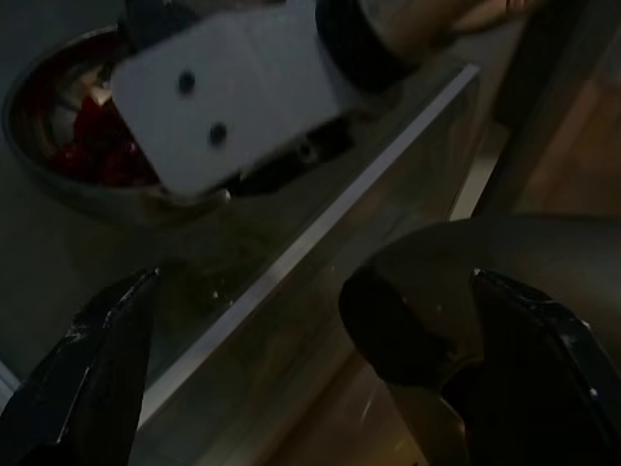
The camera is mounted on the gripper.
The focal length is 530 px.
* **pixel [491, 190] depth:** 59.9 centimeters.
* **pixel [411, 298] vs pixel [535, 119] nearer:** Pixel [411, 298].
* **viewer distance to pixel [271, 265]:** 33.4 centimeters.
